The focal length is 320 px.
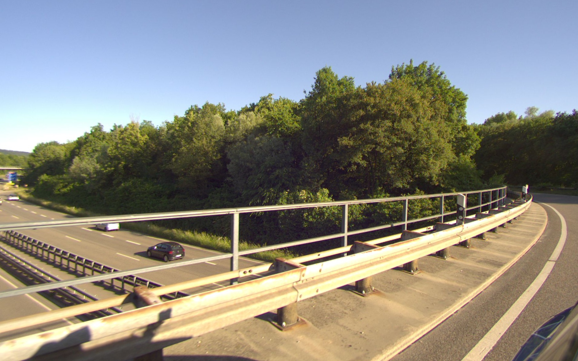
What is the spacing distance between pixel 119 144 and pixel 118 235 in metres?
26.4

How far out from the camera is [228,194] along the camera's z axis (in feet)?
129

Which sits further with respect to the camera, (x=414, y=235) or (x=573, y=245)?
(x=414, y=235)

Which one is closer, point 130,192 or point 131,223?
point 131,223

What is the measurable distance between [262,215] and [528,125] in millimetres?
64979

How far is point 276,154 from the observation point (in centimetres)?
3833

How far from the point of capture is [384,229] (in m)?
27.2

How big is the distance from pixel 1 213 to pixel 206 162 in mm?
39000

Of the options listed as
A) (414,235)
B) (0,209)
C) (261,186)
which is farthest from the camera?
(0,209)

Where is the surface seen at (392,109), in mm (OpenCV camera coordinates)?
(9127, -5981, 27946)

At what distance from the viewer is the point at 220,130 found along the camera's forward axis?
169 ft

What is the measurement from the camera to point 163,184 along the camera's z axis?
51.8 m

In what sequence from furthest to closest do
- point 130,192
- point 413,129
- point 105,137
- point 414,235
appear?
point 105,137 > point 130,192 > point 413,129 > point 414,235

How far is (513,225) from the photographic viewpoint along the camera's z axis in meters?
9.61

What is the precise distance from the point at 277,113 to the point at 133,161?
35.5m

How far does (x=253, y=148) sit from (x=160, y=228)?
1469cm

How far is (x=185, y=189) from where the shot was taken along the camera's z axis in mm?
47368

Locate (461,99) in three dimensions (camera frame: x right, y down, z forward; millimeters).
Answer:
(19165, -8661, 35123)

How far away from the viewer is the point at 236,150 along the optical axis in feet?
130

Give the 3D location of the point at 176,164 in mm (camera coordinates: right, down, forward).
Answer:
(-15027, -2055, 42152)

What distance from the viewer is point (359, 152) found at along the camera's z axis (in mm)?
29093

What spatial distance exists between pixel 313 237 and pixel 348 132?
10691mm
